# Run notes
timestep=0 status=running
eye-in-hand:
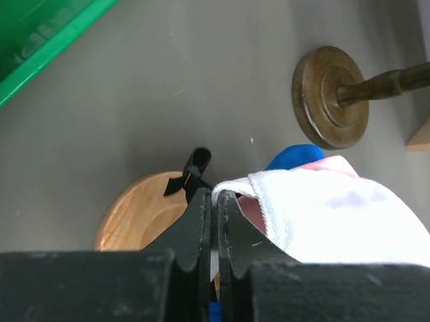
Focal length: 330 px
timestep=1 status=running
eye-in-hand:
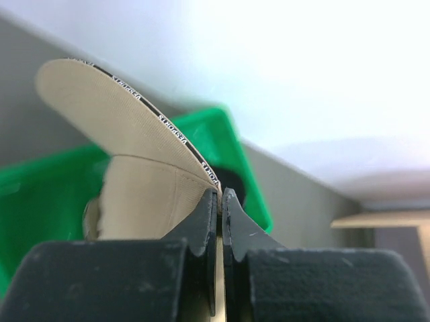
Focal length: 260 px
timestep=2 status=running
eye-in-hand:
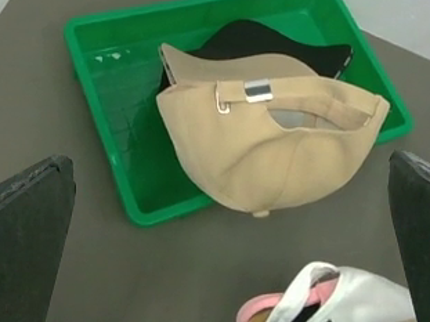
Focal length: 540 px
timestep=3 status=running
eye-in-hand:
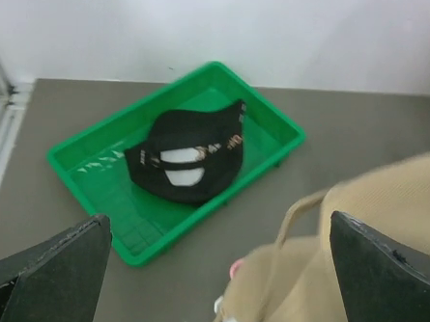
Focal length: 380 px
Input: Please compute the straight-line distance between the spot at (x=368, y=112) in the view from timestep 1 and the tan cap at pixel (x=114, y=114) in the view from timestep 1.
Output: 0.401 m
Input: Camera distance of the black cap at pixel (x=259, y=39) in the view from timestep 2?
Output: 0.689 m
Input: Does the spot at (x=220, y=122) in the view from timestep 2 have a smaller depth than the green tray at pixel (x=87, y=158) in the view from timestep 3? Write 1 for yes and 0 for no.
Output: 1
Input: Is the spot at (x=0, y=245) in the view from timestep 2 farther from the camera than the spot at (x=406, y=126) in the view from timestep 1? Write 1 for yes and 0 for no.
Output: 0
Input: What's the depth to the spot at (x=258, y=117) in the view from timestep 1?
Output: 0.478 m
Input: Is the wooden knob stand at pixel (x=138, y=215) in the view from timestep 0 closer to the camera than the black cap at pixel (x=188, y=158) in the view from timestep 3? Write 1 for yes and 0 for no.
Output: 1
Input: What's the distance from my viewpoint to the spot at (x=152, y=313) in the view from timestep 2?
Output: 0.561 m
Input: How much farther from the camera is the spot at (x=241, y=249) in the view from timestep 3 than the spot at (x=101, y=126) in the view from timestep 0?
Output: 0.285 m
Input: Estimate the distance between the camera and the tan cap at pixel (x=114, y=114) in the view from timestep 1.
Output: 0.152 m
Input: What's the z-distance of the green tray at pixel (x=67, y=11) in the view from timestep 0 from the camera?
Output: 0.297 m
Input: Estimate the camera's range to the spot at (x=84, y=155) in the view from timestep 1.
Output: 0.310 m
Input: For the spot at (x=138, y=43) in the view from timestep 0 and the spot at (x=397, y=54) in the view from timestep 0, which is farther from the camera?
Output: The spot at (x=397, y=54) in the view from timestep 0
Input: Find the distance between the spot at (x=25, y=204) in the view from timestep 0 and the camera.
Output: 0.272 m
